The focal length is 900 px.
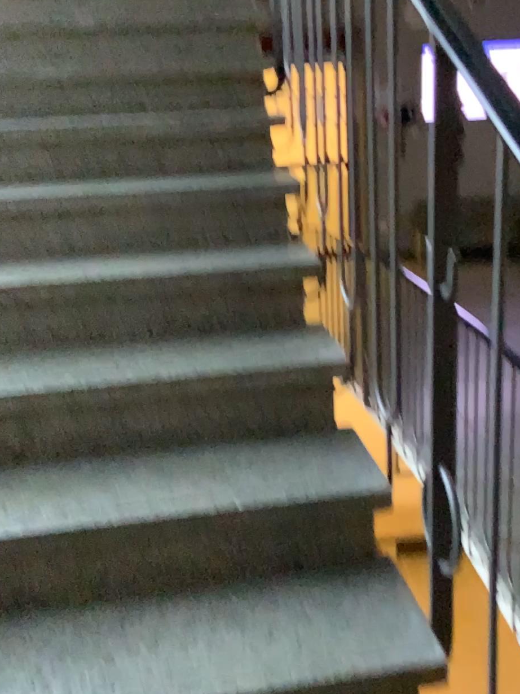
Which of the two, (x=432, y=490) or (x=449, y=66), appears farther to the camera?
(x=432, y=490)

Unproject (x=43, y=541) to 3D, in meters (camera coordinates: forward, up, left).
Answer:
(1.57, -0.34, 0.38)

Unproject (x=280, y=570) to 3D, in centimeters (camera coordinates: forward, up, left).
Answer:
(164, -41, -4)

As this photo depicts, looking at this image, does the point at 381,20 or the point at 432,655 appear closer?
the point at 432,655

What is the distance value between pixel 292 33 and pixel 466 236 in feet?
3.29

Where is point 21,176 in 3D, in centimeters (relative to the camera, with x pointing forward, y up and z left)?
(253, 47, 66)

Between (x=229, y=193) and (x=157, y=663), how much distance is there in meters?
1.47

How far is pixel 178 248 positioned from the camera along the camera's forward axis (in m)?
2.39

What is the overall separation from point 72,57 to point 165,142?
543 millimetres

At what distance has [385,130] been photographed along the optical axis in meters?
1.54

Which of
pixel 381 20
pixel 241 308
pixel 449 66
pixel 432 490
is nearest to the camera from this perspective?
pixel 449 66

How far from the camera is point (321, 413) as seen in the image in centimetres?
189

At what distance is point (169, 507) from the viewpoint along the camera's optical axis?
64.0 inches

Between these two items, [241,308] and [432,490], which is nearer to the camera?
[432,490]

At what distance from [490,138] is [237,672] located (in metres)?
0.87

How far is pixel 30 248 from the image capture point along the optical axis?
2.34 meters

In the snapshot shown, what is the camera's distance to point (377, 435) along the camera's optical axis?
1.73 m

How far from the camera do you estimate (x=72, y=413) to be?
1797mm

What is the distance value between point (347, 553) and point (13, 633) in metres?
0.60

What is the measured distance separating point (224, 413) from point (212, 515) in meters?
0.29

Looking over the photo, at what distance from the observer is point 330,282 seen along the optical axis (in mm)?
2032

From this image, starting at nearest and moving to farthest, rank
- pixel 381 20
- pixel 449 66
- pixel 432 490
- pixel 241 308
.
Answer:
pixel 449 66 → pixel 432 490 → pixel 381 20 → pixel 241 308

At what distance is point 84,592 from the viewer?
1.59 m
